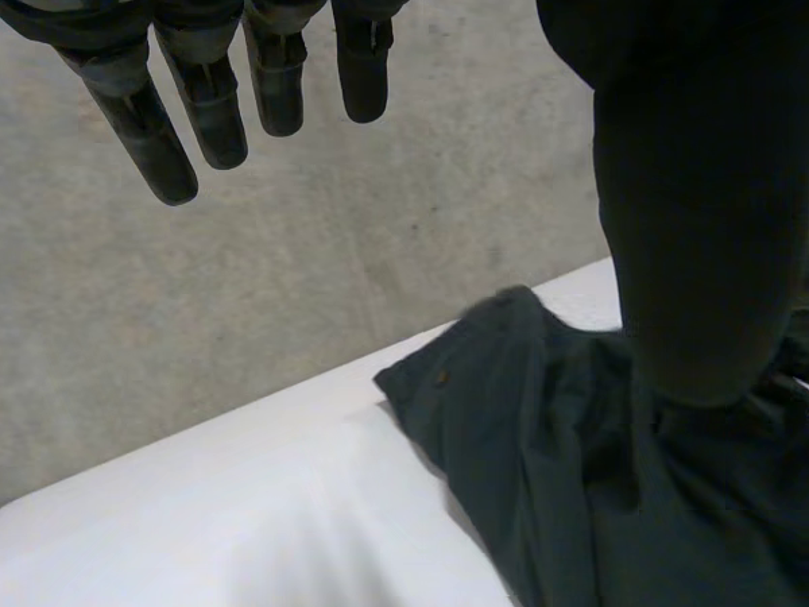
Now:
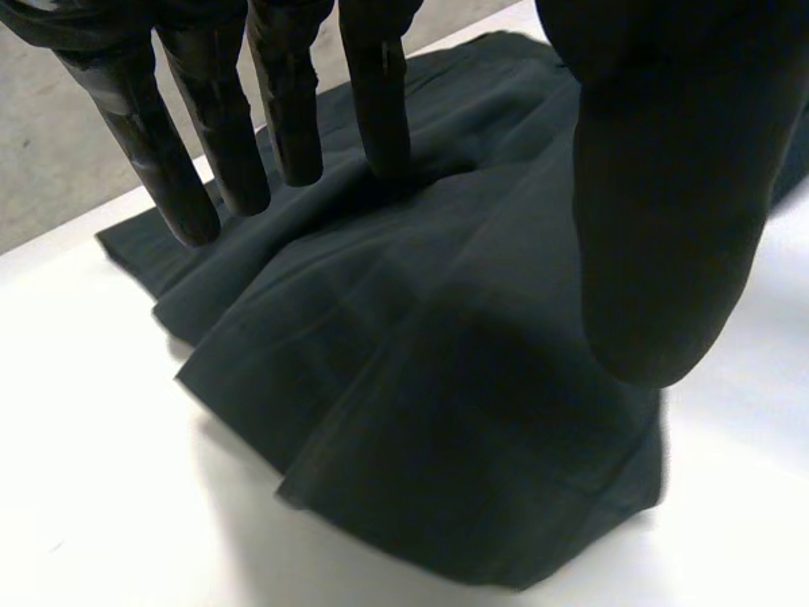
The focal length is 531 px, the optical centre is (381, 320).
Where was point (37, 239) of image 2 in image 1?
[209, 422]
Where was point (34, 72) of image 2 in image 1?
[241, 281]
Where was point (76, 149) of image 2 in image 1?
[259, 344]
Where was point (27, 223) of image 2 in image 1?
[204, 406]
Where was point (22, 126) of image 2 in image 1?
[221, 324]
